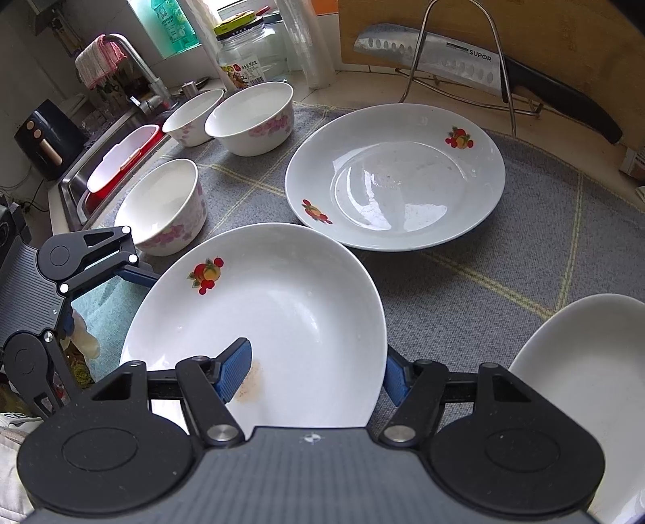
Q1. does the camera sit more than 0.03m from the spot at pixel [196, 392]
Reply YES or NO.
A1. YES

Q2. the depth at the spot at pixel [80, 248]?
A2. about 0.183m

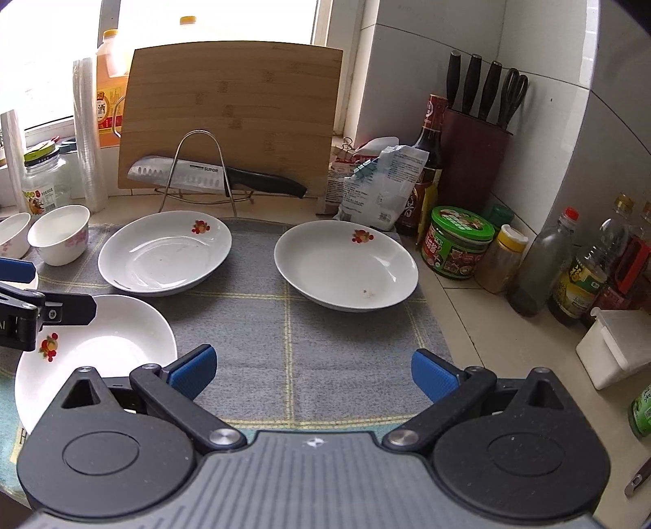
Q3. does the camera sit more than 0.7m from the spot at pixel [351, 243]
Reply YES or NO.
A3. NO

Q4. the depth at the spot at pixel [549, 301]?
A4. about 0.403m

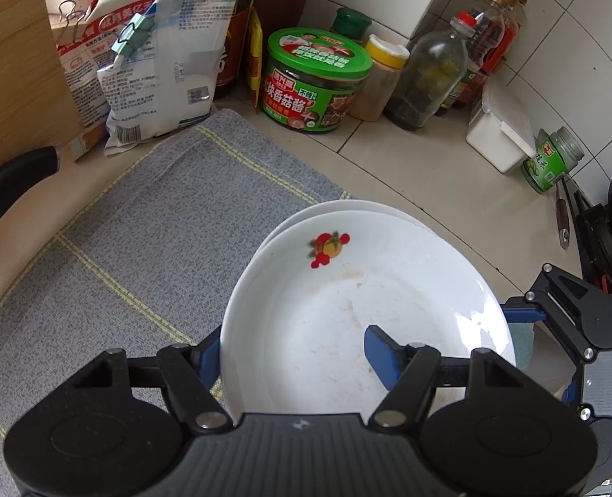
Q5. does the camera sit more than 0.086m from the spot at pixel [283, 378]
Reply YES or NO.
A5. YES

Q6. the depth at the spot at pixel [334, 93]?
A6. about 0.252m

